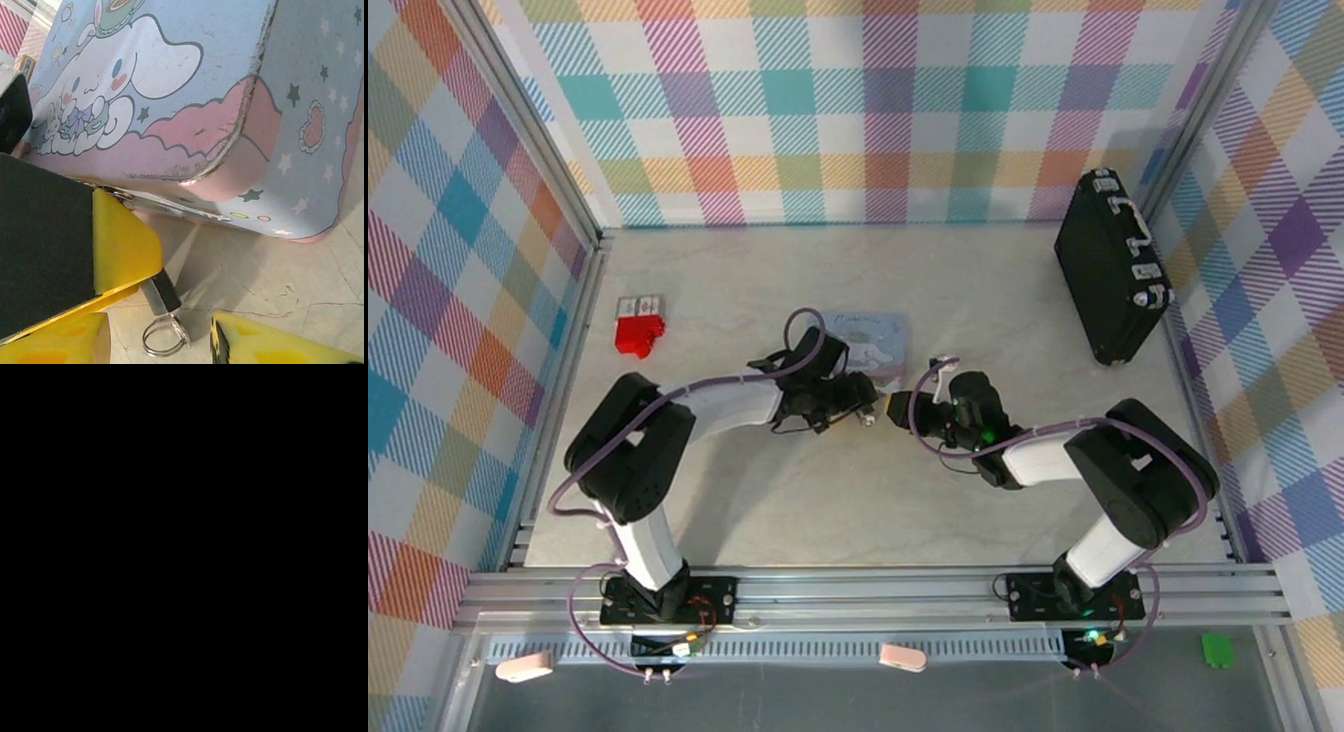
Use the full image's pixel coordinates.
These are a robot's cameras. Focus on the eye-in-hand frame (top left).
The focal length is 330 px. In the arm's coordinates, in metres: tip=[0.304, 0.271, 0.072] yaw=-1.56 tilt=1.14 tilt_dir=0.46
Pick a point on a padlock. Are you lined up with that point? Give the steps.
Padlock: pixel (162, 295)
Where the gripper would land if lowered straight down: (264, 344)
Gap right in the image ≈ -0.033 m
Gap up in the image ≈ 0.022 m
Image right, in the arm's axes = (cos(yaw), sin(yaw)) = (cos(-1.56), sin(-1.56)) = (0.011, -1.000)
Image up, in the arm's axes = (-sin(yaw), cos(yaw)) = (1.000, 0.011)
Move = gap right · image right + gap up · image up = -0.033 · (0.011, -1.000) + 0.022 · (1.000, 0.011) = (0.022, 0.033) m
Goal = tip + move = (0.304, 0.271) + (0.022, 0.033) = (0.326, 0.304) m
Distance to move = √(0.022² + 0.033²) = 0.040 m
Lined up (within 0.02 m)? 0.040 ≥ 0.02, so no
